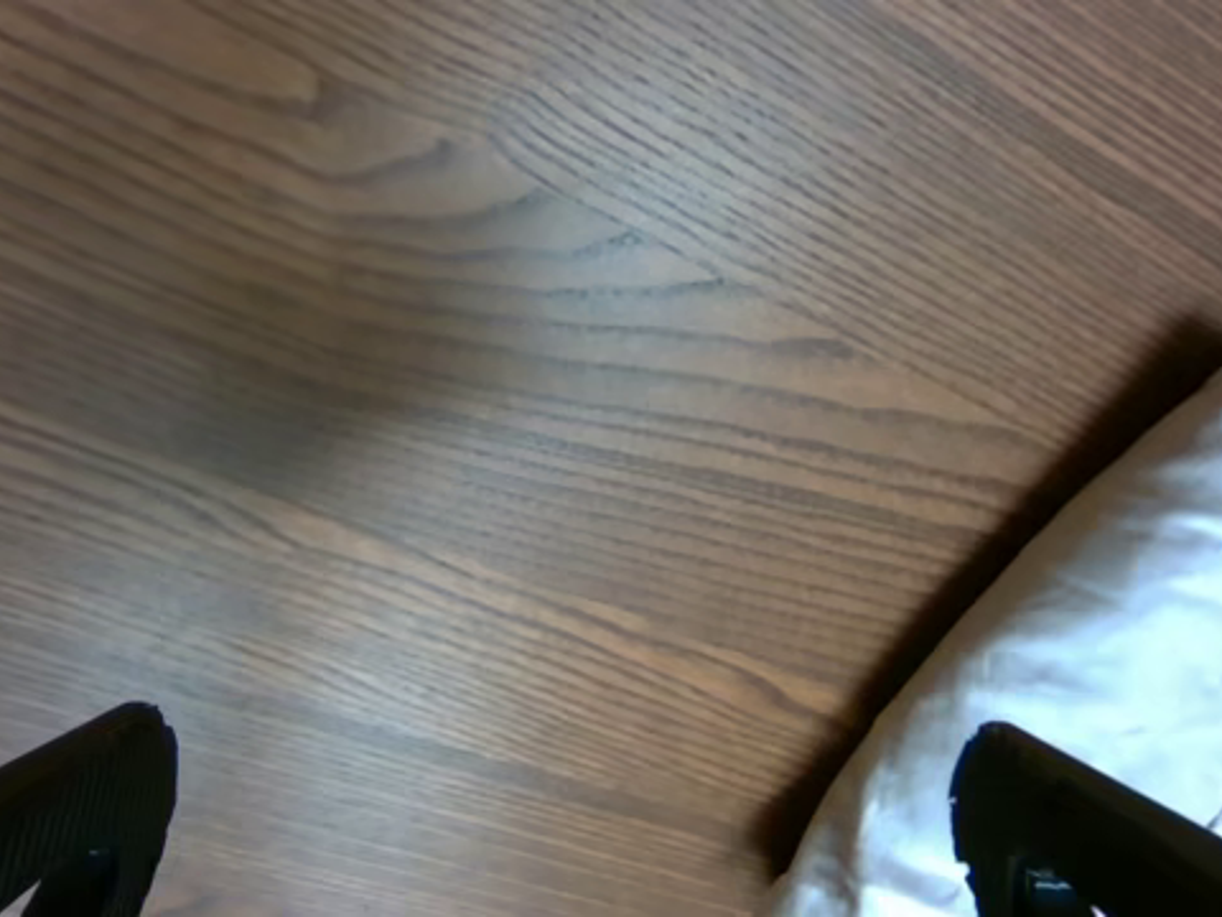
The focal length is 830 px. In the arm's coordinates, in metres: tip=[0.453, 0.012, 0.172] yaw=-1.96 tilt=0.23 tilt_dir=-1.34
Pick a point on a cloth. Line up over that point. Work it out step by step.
Cloth: pixel (1169, 638)
Where the gripper would land: (459, 391)
Offset right in the picture: about 0.251 m
Offset up in the picture: about -0.090 m
Picture right, in the arm's axes = (cos(yaw), sin(yaw)) = (cos(-1.96), sin(-1.96)) = (-0.379, -0.925)
Picture up, in the arm's axes = (-sin(yaw), cos(yaw)) = (0.925, -0.379)
Move = offset right * picture right + offset up * picture up = 0.251 * (-0.379, -0.925) + (-0.090) * (0.925, -0.379) = (-0.178, -0.198) m
New position = tip + move = (0.453, 0.012) + (-0.178, -0.198) = (0.275, -0.186) m
Distance to move = sqrt((-0.178)^2 + (-0.198)^2) = 0.266 m
Lined up before the move (within 0.02 m)? 0.266 >= 0.02, so no
